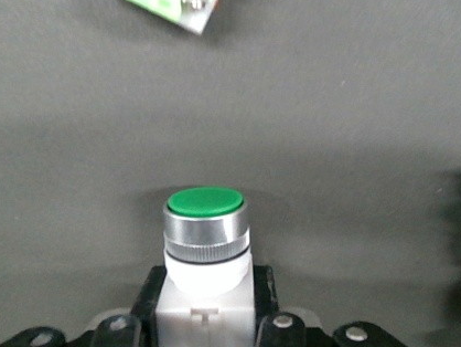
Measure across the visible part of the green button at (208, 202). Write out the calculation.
Actual size ≈ 2.6 cm
Opposite edges: (168, 202), (243, 202)
Size in pixels = 243 − 168 = 75 px
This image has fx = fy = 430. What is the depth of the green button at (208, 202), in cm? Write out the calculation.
Distance = focal length × actual size ÷ size in pixels = 430 × 2.6 ÷ 75 = 14.9 cm
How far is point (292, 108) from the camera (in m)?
0.154
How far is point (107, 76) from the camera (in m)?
0.150
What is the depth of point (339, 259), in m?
0.168
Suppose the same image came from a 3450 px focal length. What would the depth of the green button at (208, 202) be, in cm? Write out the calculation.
Distance = focal length × actual size ÷ size in pixels = 3450 × 2.6 ÷ 75 = 119.6 cm
